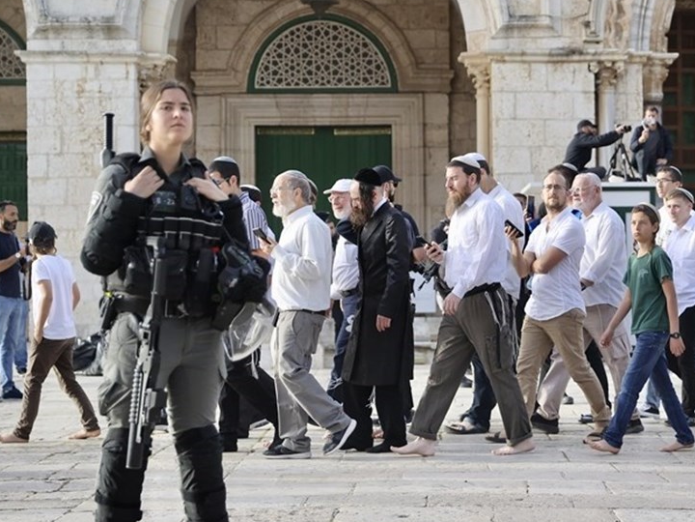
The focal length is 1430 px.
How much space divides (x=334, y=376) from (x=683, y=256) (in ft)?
8.94

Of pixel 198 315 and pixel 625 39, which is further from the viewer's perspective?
pixel 625 39

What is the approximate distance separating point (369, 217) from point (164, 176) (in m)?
4.12

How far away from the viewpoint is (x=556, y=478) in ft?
25.9

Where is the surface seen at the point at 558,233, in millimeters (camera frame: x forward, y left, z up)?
(9391, -1388, 181)

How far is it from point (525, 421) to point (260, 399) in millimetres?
1727

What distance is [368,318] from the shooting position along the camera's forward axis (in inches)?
361

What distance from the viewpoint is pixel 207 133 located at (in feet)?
73.5

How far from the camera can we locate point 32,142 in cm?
1812

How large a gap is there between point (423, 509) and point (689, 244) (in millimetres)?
4342

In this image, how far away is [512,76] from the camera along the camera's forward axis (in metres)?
17.9

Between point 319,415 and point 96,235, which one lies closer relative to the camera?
point 96,235

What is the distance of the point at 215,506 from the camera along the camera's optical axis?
16.7ft

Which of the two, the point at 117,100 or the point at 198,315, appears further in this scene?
the point at 117,100

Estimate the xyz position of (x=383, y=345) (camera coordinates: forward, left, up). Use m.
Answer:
(9.13, -0.23, -0.54)

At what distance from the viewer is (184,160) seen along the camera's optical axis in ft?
17.6

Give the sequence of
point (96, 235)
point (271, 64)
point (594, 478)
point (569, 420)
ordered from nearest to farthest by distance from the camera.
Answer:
point (96, 235) < point (594, 478) < point (569, 420) < point (271, 64)

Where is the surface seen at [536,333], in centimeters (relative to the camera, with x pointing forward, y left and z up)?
(950, -126, -49)

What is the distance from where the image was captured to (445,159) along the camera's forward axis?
73.5 ft

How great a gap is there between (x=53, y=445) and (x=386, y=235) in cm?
278

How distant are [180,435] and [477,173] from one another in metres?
4.31

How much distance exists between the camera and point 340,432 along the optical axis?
8.90m

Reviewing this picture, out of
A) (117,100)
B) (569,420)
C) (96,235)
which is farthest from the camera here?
(117,100)
